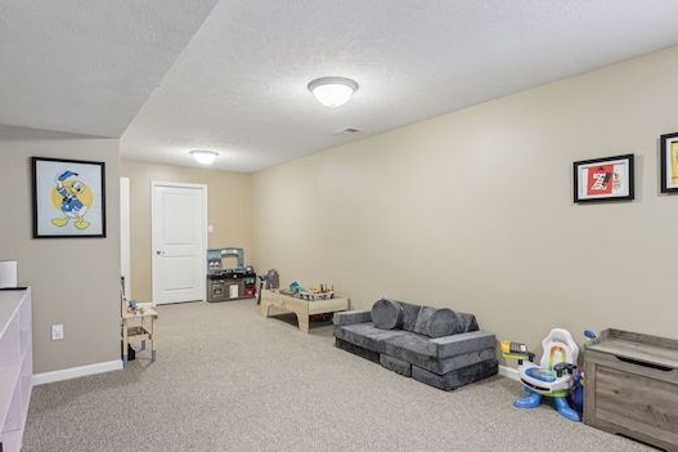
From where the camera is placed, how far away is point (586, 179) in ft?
10.1

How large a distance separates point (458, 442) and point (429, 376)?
36.2 inches

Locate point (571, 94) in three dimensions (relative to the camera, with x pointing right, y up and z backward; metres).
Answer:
(1.79, 1.01, -3.18)

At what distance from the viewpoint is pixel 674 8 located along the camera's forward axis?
7.33 ft

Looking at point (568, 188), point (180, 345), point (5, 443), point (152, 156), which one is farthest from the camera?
point (152, 156)

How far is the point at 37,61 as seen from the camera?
2094mm

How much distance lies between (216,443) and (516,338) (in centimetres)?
254

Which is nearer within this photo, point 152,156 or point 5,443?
point 5,443

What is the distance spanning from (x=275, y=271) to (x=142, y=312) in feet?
10.1

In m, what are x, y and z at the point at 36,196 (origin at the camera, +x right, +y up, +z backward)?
(-2.53, 0.25, -3.38)

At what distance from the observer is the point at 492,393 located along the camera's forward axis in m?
3.23

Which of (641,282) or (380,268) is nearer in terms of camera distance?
(641,282)

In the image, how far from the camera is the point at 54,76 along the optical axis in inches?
90.5

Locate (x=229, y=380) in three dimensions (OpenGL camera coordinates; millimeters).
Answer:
(-944, -1334, -3475)

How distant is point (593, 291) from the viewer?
303cm

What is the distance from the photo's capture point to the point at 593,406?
2.65 meters

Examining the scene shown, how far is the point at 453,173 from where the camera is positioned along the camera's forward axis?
13.4ft

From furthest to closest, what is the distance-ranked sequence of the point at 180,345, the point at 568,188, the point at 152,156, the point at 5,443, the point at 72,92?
the point at 152,156 → the point at 180,345 → the point at 568,188 → the point at 72,92 → the point at 5,443

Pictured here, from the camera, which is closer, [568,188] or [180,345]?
[568,188]

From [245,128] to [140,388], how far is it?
9.31 ft

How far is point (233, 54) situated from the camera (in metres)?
2.72

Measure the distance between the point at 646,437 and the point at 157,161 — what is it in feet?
22.4

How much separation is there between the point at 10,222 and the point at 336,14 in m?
3.07
